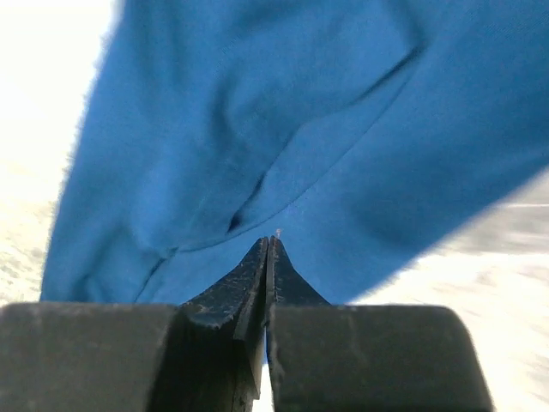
Query: Does the navy cloth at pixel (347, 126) lie closer than 10 cm to the tips of the claw? Reply YES or NO.
Result: YES
